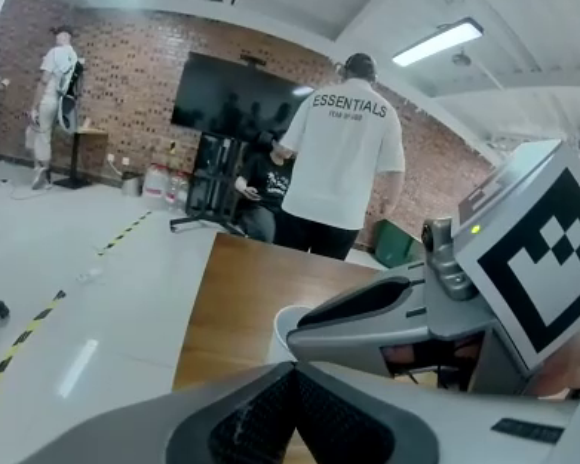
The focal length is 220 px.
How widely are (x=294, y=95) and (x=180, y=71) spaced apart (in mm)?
1587

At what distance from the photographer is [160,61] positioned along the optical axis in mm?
2211

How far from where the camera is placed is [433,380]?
287 mm

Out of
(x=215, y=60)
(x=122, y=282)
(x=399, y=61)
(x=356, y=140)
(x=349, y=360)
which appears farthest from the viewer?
(x=399, y=61)

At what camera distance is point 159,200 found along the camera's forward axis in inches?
94.00

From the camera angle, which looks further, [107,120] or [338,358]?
[107,120]

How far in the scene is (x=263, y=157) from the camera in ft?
5.684

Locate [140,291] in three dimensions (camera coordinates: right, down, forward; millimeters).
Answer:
(-930, 359, 1213)

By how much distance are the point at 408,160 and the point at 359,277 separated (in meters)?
3.334

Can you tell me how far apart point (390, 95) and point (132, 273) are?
3715 mm

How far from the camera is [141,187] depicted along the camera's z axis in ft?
8.435

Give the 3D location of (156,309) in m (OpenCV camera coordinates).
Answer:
(-0.773, 0.439, 1.143)

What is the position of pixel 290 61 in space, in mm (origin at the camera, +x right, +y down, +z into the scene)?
(-7, -2186, 2497)

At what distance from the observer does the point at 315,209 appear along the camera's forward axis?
3.501 ft

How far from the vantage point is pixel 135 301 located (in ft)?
3.703

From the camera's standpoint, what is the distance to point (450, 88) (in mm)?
2556

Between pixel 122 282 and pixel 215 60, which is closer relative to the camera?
pixel 122 282

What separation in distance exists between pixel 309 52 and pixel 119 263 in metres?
3.142

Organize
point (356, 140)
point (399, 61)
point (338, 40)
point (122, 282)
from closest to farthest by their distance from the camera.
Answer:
point (356, 140)
point (122, 282)
point (399, 61)
point (338, 40)

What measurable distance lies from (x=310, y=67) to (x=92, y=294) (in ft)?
10.668

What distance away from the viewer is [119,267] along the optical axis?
52.28 inches

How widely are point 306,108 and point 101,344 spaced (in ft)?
4.992

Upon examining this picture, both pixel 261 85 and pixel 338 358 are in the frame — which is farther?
pixel 261 85
